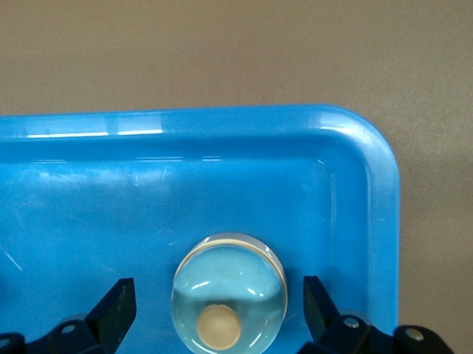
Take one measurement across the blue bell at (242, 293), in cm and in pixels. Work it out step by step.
Actual span ≈ 5.7 cm
Edges: (171, 293), (287, 293)
Span in pixels = 287 - 171 = 116 px
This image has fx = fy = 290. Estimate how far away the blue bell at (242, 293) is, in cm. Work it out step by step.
Distance = focal length * actual span / span in pixels = 290 * 5.7 / 116 = 14.2 cm
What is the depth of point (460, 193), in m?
0.15
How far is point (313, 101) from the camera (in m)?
0.16
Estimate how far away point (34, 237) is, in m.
0.18
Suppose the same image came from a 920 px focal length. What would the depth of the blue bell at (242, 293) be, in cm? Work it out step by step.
Distance = focal length * actual span / span in pixels = 920 * 5.7 / 116 = 45.2 cm
